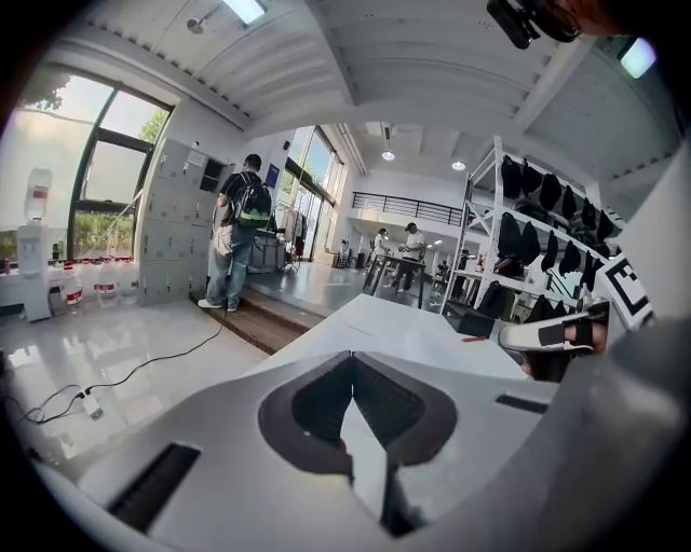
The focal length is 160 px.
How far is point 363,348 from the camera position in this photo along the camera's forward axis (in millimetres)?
327

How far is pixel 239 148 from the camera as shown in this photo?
1.94 meters

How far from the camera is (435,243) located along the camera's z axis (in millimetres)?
5722

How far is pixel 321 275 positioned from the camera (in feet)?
11.81

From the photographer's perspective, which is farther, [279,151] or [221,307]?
[279,151]

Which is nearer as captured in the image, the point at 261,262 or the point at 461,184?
the point at 261,262

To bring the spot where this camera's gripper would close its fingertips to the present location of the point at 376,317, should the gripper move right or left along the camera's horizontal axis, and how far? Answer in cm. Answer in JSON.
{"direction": "right", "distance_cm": 8.5}

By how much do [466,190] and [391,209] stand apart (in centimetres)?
493.9

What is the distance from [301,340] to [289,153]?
4367 millimetres

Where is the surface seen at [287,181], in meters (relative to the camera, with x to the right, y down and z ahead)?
(-1.479, -2.214, 3.513)

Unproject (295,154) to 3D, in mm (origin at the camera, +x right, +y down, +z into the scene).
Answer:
(-1323, -2929, 3406)

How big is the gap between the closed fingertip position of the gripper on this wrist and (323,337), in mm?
259

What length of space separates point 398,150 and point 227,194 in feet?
19.26

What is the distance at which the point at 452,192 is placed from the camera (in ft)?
16.97

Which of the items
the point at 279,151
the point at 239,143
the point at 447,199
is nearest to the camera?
the point at 239,143

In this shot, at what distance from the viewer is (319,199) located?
16.509 feet

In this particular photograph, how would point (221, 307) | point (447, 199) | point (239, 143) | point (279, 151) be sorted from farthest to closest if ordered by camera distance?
point (447, 199)
point (279, 151)
point (239, 143)
point (221, 307)

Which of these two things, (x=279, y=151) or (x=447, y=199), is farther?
(x=447, y=199)

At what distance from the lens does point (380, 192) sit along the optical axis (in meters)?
5.92

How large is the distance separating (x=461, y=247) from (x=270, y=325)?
1966 millimetres

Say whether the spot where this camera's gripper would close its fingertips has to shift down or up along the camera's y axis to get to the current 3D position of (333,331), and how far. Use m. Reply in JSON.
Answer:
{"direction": "down", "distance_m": 0.090}

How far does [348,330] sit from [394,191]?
656.4 cm

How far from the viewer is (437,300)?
3.43 metres

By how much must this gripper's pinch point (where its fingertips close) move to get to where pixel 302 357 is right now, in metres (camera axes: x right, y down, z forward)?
(-0.089, 0.096, 0.151)

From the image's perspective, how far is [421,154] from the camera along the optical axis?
4798 mm

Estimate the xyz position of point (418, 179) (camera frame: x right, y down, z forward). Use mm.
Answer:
(2675, -3601, 5496)

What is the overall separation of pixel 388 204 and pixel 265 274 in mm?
5122
